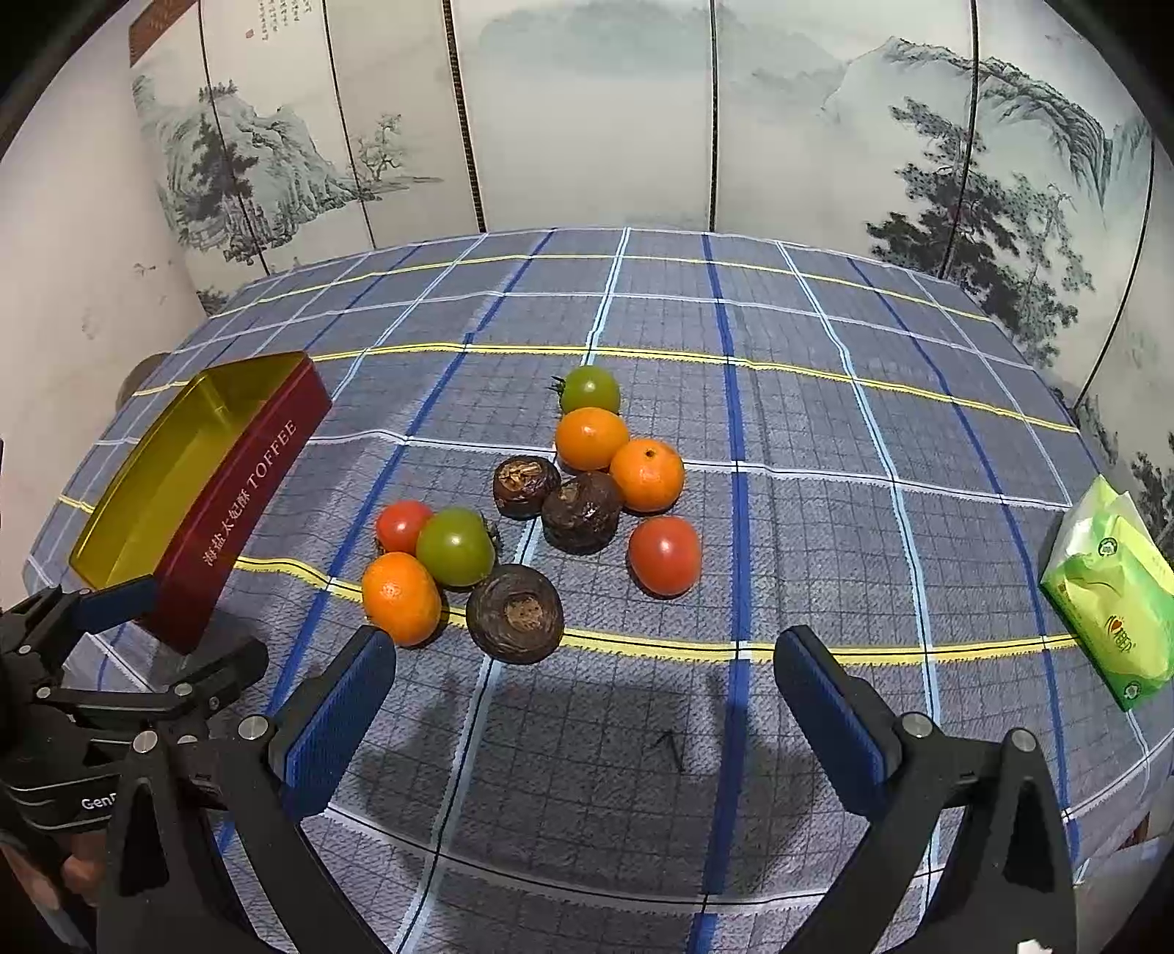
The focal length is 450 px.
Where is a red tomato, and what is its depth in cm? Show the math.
Pixel: (662, 548)
Edges: (664, 516), (664, 596)
Apparent size = 596 - 516 = 80 px
Real size ≈ 3.5 cm
Distance = focal length * real size / apparent size = 450 * 3.5 / 80 = 19.7 cm
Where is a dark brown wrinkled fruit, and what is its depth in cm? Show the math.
Pixel: (515, 610)
Edges: (482, 581), (550, 652)
Apparent size = sqrt((550 - 482)^2 + (652 - 581)^2) = 98 px
Real size ≈ 4.0 cm
Distance = focal length * real size / apparent size = 450 * 4.0 / 98 = 18.4 cm
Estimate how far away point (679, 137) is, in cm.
64.7
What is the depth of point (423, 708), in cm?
17.2
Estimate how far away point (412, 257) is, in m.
0.546
